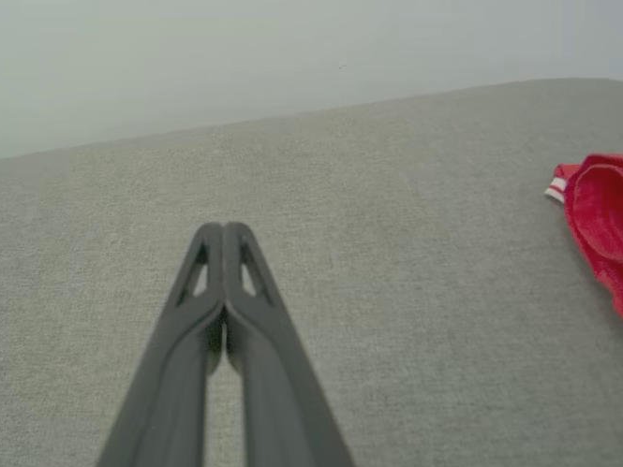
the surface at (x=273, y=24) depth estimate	0.572 meters
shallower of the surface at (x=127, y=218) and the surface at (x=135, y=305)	The surface at (x=135, y=305)
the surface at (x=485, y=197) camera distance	0.336 meters
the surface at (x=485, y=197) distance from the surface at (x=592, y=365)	0.128 meters
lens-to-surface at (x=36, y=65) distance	0.570 meters
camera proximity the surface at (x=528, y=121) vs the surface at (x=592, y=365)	The surface at (x=592, y=365)
